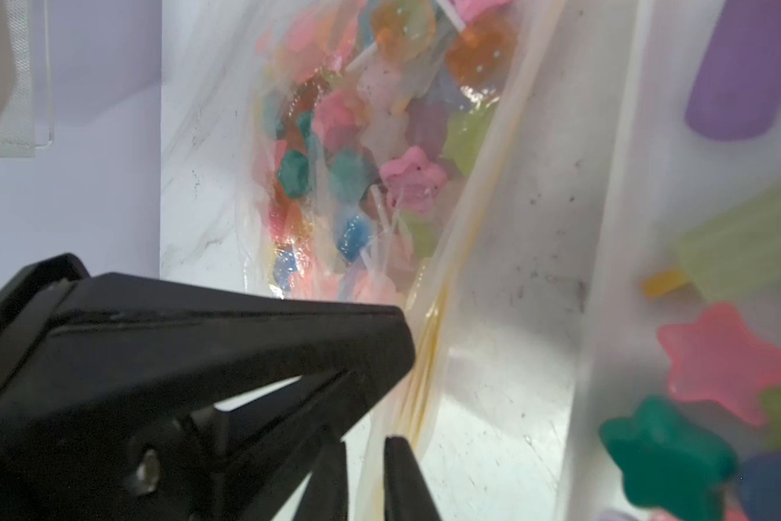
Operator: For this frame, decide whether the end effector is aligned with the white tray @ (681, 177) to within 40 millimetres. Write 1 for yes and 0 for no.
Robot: 0
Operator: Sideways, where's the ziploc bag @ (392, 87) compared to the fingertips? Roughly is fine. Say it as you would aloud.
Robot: twelve millimetres right
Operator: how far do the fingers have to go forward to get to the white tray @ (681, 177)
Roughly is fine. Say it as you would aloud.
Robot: twenty-two millimetres
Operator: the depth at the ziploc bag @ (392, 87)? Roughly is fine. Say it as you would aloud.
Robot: one hundred fifty-five millimetres
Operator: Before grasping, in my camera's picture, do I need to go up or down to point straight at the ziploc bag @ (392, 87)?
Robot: up
